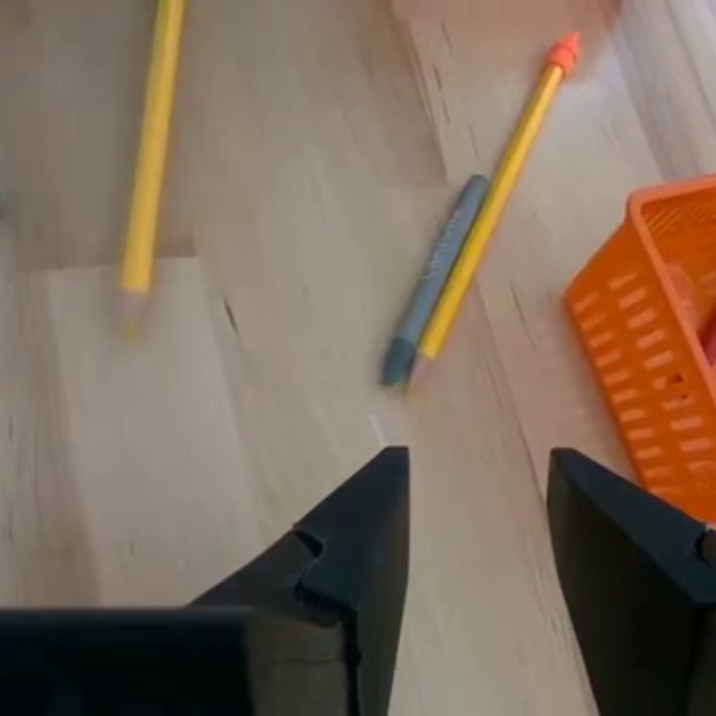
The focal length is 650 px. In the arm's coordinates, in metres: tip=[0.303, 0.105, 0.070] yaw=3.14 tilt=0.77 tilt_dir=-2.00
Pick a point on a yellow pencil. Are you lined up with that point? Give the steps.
Yellow pencil: pixel (166, 48)
Going straight down, the gripper lands at: (348, 517)
Error right in the image ≈ -0.067 m
Error up in the image ≈ 0.139 m
Image right, in the arm's axes = (cos(yaw), sin(yaw)) = (cos(3.14), sin(3.14)) = (-1.000, 0.002)
Image up, in the arm's axes = (-sin(yaw), cos(yaw)) = (-0.002, -1.000)
Move = error right · image right + error up · image up = -0.067 · (-1.000, 0.002) + 0.139 · (-0.002, -1.000) = (0.067, -0.139) m
Goal = tip + move = (0.303, 0.105) + (0.067, -0.139) = (0.370, -0.034) m
Distance to move = √(0.067² + (-0.139)²) = 0.154 m
Lined up (within 0.02 m)? 0.154 ≥ 0.02, so no
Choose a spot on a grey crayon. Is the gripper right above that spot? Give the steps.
Grey crayon: pixel (396, 366)
Going straight down, the gripper lands at: (348, 517)
Error right in the image ≈ 0.013 m
Error up in the image ≈ 0.046 m
Image right, in the arm's axes = (cos(yaw), sin(yaw)) = (cos(3.14), sin(3.14)) = (-1.000, 0.002)
Image up, in the arm's axes = (-sin(yaw), cos(yaw)) = (-0.002, -1.000)
Move = error right · image right + error up · image up = 0.013 · (-1.000, 0.002) + 0.046 · (-0.002, -1.000) = (-0.013, -0.046) m
Goal = tip + move = (0.303, 0.105) + (-0.013, -0.046) = (0.290, 0.059) m
Distance to move = √((-0.013)² + (-0.046)²) = 0.048 m
Lined up (within 0.02 m)? 0.048 ≥ 0.02, so no
